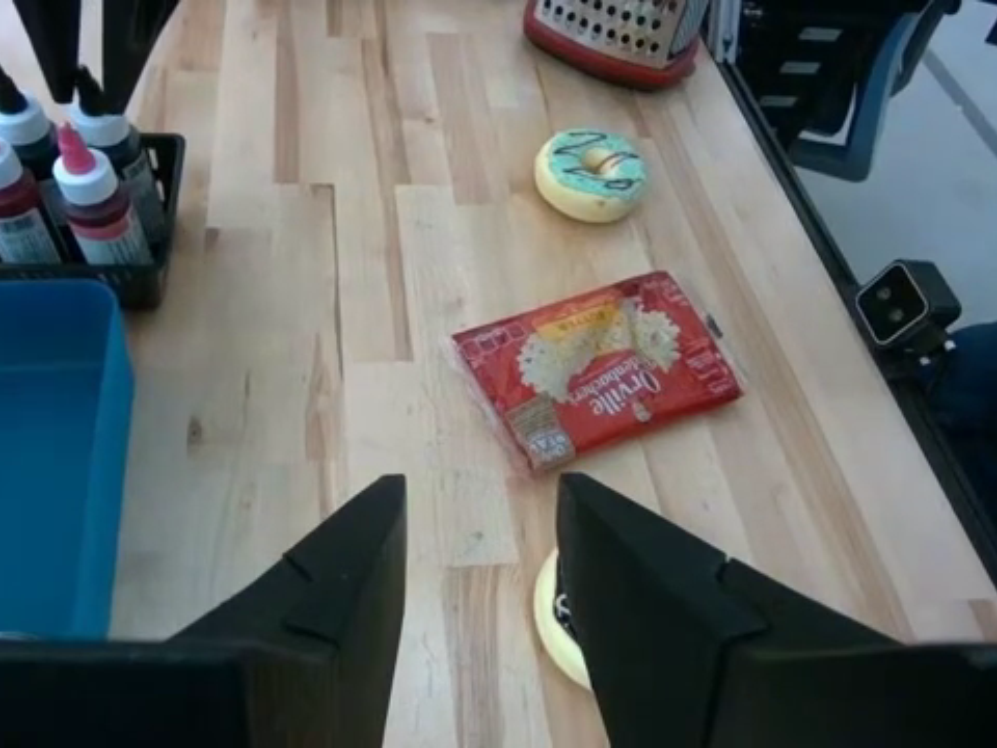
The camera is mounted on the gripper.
Prompt: If the image is rotated 180 degrees, which side of the donut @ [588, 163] does the small dark bottle @ [109, 131] end up on: right or left?
Response: right

Prompt: Knock the small dark bottle @ [109, 131] into the donut: which way does the donut go on camera, right or left?
Response: right

